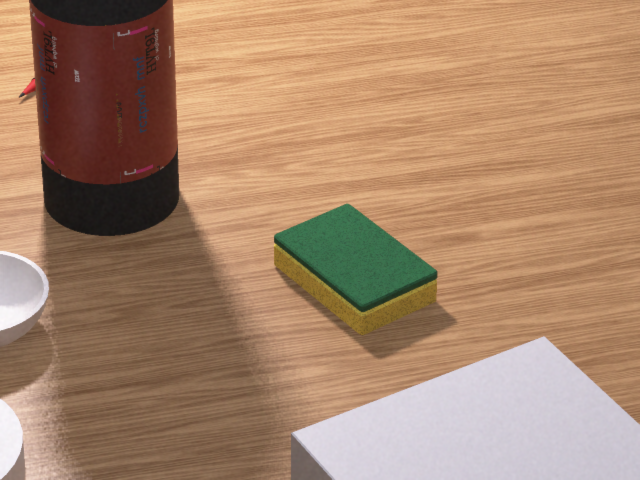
Camera-to-sponge at x=355, y=268 range?
A. 3.3 m
B. 1.5 m
C. 2.2 m
D. 4.9 m
Answer:
B.
The spot at pixel x=630, y=431 is how far from the camera?
A. 0.3 m
B. 1.3 m
C. 0.2 m
D. 0.6 m
Answer:
B.
Can you tell me which is farther away, the spot at pixel x=179, y=185 or the spot at pixel x=449, y=399?
A. the spot at pixel x=179, y=185
B. the spot at pixel x=449, y=399
Answer:
A.
